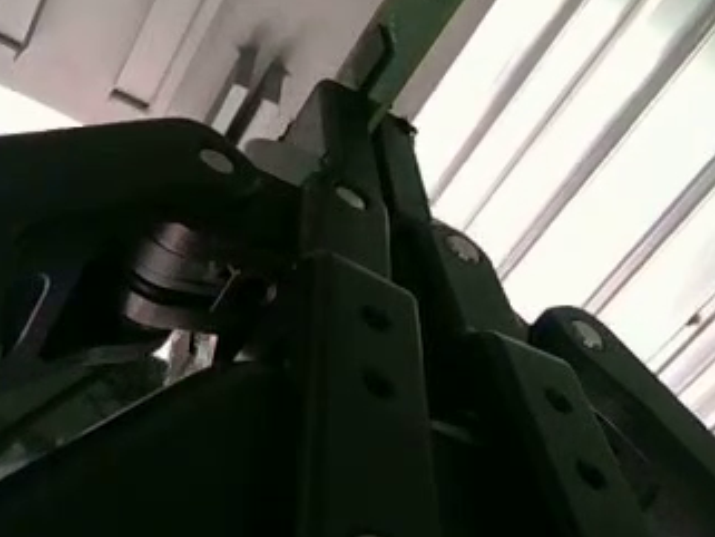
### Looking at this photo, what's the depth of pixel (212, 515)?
approx. 71 millimeters

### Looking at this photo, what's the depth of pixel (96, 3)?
approx. 258 millimeters

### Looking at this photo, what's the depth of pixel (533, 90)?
approx. 287 millimeters

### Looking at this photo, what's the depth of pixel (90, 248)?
approx. 97 millimeters

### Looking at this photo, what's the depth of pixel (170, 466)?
approx. 73 millimeters

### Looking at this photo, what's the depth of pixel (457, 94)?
approx. 287 millimeters

